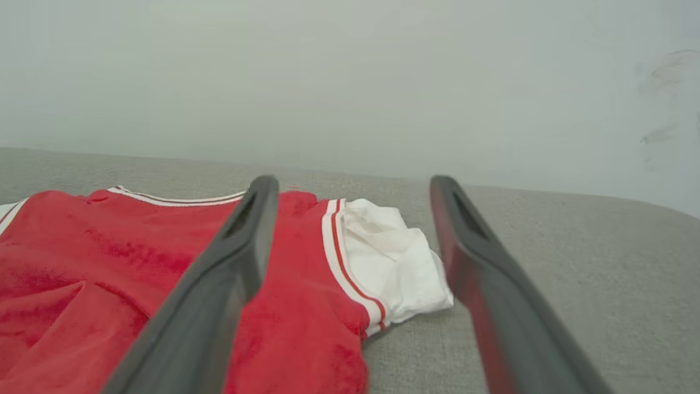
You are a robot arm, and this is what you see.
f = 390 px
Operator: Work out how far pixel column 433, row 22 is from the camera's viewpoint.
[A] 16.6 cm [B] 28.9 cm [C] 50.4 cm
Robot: [C]
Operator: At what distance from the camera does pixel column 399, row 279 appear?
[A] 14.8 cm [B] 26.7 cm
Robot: [B]
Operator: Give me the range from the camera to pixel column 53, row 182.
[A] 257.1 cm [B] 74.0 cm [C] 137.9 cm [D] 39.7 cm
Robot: [D]
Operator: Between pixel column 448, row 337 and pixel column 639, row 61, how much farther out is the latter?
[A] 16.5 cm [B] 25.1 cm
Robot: [B]
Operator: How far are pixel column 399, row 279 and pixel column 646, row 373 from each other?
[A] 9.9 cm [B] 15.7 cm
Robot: [B]
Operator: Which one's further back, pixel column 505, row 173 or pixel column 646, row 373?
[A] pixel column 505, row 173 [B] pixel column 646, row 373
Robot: [A]
